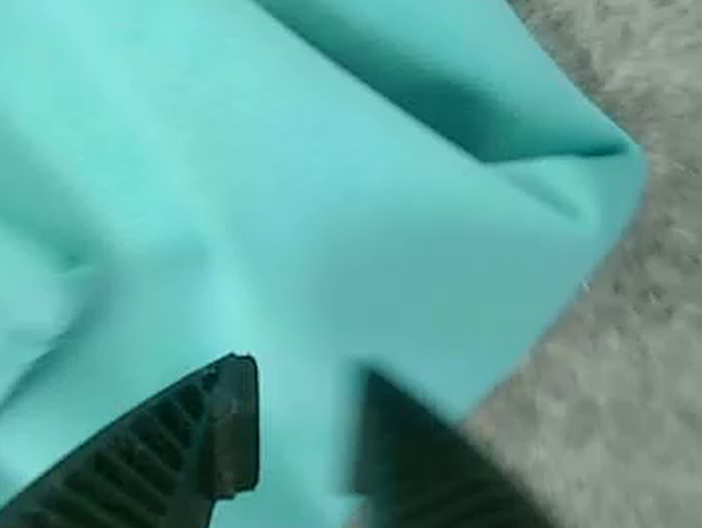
Farther one, the surface at column 125, row 461 or the surface at column 398, row 34?
=> surface at column 398, row 34
Which sits in front relative to the camera, the surface at column 689, row 66 or the surface at column 570, row 515?
=> surface at column 689, row 66
In this image, is the surface at column 87, row 38 over 30 cm away from the camera?
=> No
The surface at column 659, row 358 — depth? (Unit: centimetres) Digits only.
=> 18.9
Where along the depth axis is the surface at column 145, row 234, counting from the camera? (Unit: centimetres) Digits only.
=> 16.9
The surface at column 689, row 66 and the surface at column 87, row 38: distance? (Unit: centimetres) Digits only.
=> 10.8
